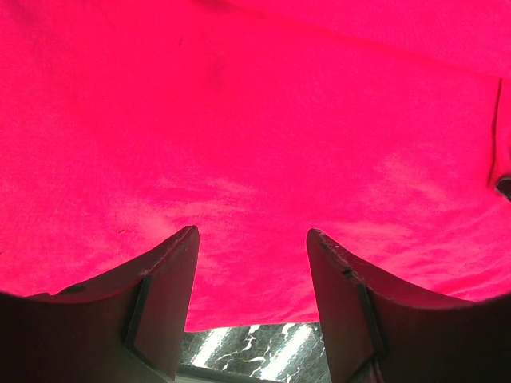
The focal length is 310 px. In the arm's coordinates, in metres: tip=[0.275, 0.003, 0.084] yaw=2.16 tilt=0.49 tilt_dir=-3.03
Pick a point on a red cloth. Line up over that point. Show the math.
Red cloth: at (256, 121)
Where the gripper would land: (228, 178)
Gap right in the picture ≈ 0.020 m
Gap up in the picture ≈ 0.039 m
Picture right, in the arm's axes = (cos(yaw), sin(yaw)) = (cos(2.16), sin(2.16)) = (-0.556, 0.831)
Picture up, in the arm's axes = (-sin(yaw), cos(yaw)) = (-0.831, -0.556)
Move = gap right * picture right + gap up * picture up = 0.020 * (-0.556, 0.831) + 0.039 * (-0.831, -0.556) = (-0.044, -0.005) m
Target = tip + move = (0.275, 0.003) + (-0.044, -0.005) = (0.231, -0.002) m
Distance to move = sqrt((-0.044)^2 + (-0.005)^2) = 0.044 m
Lined up before the move (within 0.02 m)? 0.044 >= 0.02, so no
